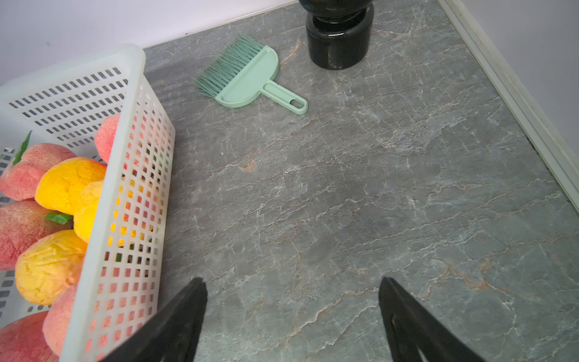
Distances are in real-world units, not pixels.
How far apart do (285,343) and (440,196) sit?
201mm

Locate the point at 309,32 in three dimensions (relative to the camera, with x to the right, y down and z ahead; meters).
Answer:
(0.025, -0.183, 0.278)

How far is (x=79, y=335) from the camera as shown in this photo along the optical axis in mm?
125

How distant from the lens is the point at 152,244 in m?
0.217

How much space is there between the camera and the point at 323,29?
0.264 m

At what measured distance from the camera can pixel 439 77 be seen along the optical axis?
0.261 meters

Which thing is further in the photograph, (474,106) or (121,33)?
(121,33)

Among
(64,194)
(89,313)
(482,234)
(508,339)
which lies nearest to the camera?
(89,313)

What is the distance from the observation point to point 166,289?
8.90 inches

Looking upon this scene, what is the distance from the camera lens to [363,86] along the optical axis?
0.278 meters

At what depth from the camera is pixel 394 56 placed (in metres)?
0.288

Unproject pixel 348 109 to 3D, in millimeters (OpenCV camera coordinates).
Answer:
(77, -83, 269)

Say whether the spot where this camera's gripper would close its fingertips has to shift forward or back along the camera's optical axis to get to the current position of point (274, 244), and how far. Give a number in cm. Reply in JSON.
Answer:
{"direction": "forward", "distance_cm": 12.5}

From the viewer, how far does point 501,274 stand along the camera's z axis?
0.175m

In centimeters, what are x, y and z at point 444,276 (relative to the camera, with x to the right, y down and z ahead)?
(13.8, 8.4, 18.2)

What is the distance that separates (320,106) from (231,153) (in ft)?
0.445

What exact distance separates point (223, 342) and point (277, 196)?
14.4cm

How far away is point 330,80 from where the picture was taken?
0.294 meters

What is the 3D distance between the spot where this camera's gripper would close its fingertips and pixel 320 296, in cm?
11.7

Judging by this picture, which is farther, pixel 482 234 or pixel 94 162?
pixel 94 162

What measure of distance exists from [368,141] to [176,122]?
0.287 metres

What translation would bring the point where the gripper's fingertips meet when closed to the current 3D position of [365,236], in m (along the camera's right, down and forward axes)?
(0.076, 0.007, 0.111)

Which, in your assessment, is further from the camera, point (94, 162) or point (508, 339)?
point (94, 162)

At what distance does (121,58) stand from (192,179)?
0.497ft

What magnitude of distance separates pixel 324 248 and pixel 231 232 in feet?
0.352

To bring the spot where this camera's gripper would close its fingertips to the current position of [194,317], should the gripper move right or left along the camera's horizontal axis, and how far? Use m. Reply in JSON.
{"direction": "left", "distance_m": 0.043}

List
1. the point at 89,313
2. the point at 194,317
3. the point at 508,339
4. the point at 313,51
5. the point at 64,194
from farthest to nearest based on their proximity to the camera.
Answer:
the point at 313,51
the point at 64,194
the point at 508,339
the point at 89,313
the point at 194,317
